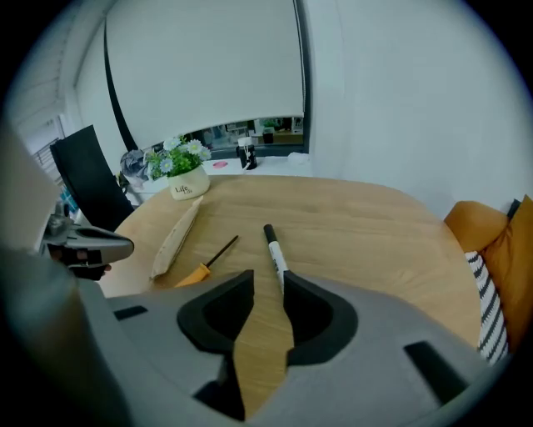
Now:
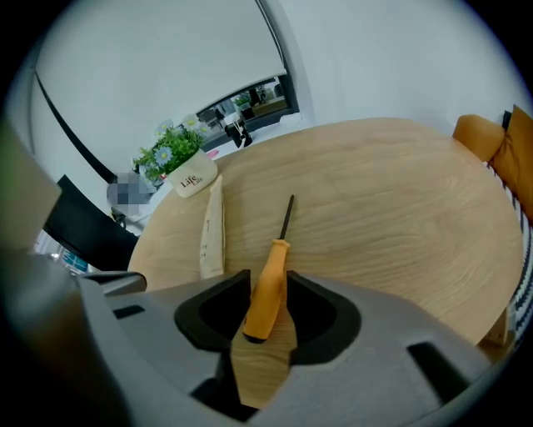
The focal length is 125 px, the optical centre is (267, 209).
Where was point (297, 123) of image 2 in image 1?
[300, 164]
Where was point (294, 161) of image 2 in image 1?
[262, 205]
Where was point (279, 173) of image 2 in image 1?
[244, 211]
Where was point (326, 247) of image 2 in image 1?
hidden
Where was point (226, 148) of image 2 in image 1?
[234, 162]
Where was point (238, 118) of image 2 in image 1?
[250, 143]
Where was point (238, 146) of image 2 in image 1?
[242, 167]
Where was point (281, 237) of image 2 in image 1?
[207, 265]
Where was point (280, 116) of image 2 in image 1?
[290, 151]
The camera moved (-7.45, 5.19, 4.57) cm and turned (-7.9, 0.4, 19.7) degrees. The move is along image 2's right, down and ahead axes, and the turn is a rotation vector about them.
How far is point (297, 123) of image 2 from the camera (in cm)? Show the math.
Same point in image 1: (300, 164)
Lens distortion: too large to triangulate
Depth ≈ 52.8 cm
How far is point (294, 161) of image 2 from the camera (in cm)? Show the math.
Same point in image 1: (262, 205)
Lens distortion: small
With the camera's turn undone = (262, 205) rotated by (7.9, -0.4, -19.7) degrees = (257, 190)
Shift in x = 257 - 294 = -37 px
Pixels from centre = 257 - 267 = -10 px
Depth = (focal length * move right - pixels from centre * move ahead) / shift = (125 * (-7.45) - (-10) * 4.57) / (-37) = (-931.25 - (-45.7)) / (-37) = -885.55 / (-37) = 23.9 cm
